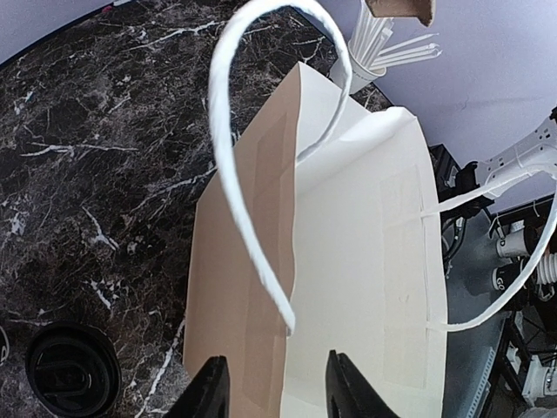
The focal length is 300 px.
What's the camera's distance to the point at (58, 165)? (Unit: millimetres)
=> 319
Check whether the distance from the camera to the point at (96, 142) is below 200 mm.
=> no
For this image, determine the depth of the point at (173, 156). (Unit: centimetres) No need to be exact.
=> 39
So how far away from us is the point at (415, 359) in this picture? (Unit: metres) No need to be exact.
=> 0.15
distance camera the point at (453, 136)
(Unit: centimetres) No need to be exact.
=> 67
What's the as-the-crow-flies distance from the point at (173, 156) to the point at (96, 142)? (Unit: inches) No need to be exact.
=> 4
